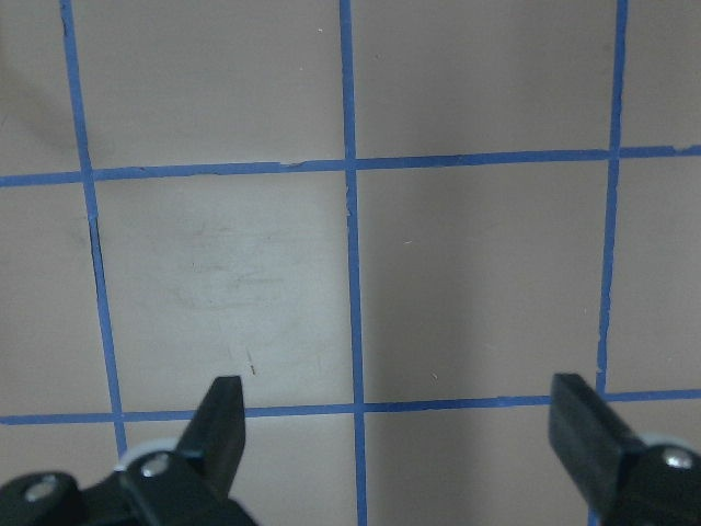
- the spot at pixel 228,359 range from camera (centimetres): 50.0
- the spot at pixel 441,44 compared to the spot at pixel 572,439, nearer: spot at pixel 572,439
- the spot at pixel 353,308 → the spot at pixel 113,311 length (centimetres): 23.0
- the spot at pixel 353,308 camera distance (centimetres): 49.1
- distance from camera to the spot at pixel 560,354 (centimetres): 50.1
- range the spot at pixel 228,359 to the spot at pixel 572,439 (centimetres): 41.7
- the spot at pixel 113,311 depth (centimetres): 49.0
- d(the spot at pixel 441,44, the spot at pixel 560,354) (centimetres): 31.1
